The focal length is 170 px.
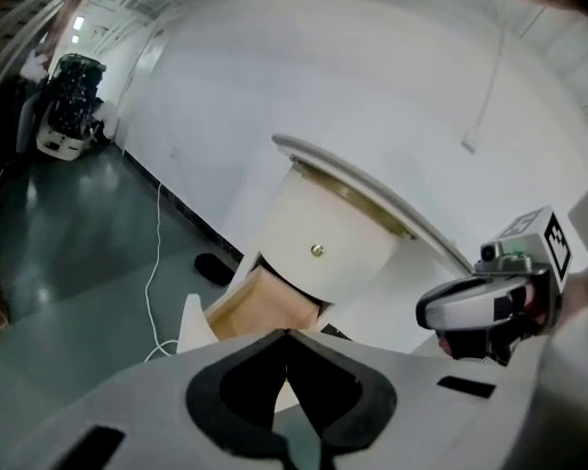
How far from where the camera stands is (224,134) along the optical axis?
1.029 m

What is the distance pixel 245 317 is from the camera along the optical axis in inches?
17.47

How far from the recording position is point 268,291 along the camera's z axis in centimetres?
52.2

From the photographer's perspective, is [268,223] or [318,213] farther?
[268,223]

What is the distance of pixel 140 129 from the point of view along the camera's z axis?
4.521 ft

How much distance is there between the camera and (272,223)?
1.424 feet

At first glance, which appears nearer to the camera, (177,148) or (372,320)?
(372,320)

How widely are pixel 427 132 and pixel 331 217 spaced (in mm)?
815

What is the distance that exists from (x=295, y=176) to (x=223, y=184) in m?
0.862

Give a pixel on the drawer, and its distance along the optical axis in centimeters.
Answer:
[255, 302], 50.6 centimeters

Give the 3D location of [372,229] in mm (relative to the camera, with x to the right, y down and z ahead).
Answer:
(161, -13, 340)

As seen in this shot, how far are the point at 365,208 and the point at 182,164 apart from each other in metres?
1.454

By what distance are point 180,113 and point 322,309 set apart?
1775 mm

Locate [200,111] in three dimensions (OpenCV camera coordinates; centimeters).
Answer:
(-69.6, -96.3, 106.9)

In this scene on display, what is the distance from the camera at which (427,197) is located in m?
0.725

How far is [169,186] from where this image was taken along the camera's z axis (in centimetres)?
128.4

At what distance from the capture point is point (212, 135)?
106.4cm

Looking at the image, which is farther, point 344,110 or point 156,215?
point 156,215
